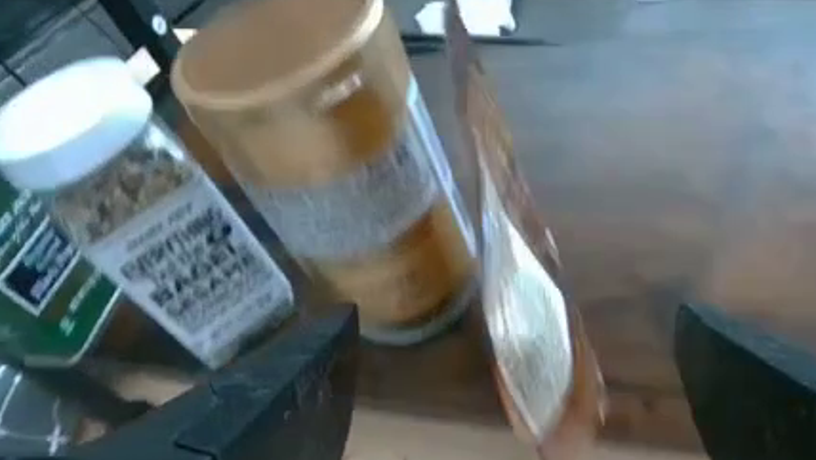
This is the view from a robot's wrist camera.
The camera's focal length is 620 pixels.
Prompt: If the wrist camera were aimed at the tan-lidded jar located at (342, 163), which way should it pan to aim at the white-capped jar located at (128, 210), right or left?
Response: Left

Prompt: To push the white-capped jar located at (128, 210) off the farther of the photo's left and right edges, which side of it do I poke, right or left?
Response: Left

